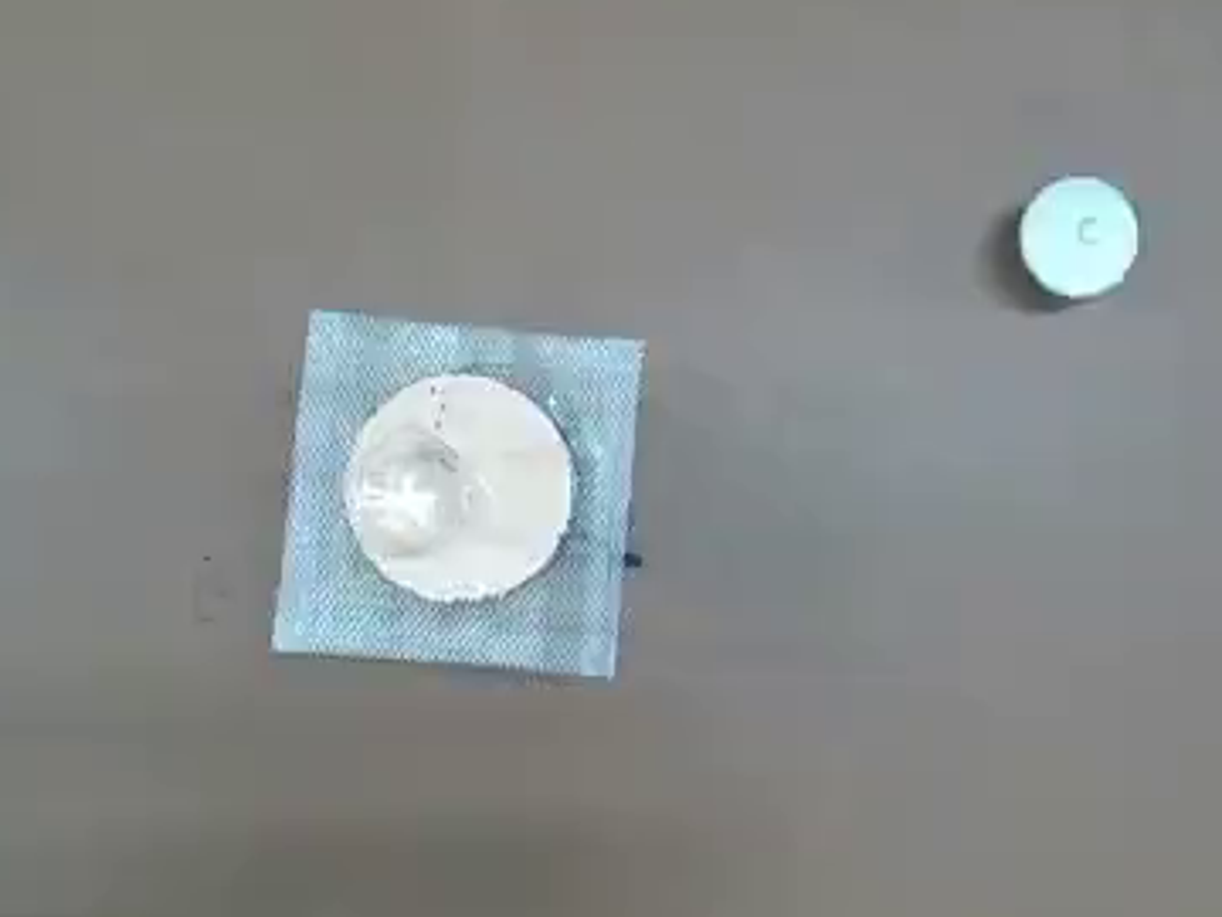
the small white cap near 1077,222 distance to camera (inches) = 23.0
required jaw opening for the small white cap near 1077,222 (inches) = 2.1
